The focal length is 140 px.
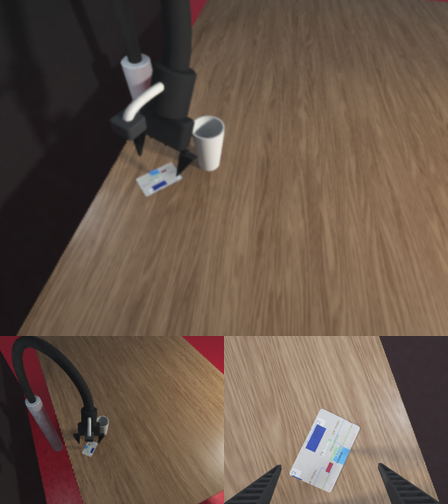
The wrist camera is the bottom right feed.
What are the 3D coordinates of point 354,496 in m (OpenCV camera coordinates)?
(0.022, 0.092, 0.179)

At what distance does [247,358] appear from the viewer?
164mm

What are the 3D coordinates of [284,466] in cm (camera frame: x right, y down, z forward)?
(-5.9, 5.4, 16.8)

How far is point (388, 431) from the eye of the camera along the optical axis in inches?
7.29

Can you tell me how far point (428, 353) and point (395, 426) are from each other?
0.425 m

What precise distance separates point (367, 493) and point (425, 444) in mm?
589

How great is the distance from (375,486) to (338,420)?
0.305 ft

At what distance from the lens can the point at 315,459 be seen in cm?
17.2

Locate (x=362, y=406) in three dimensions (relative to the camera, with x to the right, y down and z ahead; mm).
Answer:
(33, -17, 181)

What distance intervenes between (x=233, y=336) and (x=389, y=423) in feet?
0.701

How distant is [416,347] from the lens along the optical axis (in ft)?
1.647

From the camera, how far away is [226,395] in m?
0.160

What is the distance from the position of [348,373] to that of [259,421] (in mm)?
121

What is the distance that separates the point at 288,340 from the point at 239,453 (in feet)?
0.470

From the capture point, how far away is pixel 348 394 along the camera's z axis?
0.587ft

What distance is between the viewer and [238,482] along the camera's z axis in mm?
162

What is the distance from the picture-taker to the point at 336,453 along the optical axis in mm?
175

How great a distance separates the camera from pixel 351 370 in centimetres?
18.0
